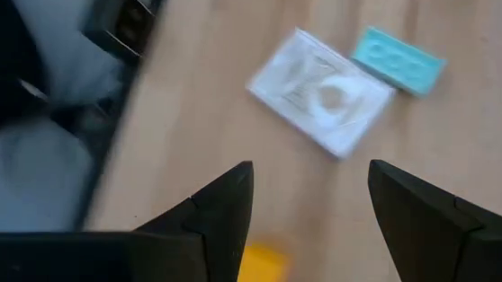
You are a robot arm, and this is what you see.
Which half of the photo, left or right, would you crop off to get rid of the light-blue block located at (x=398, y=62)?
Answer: Right
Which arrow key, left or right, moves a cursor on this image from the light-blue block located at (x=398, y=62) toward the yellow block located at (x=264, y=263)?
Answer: Left
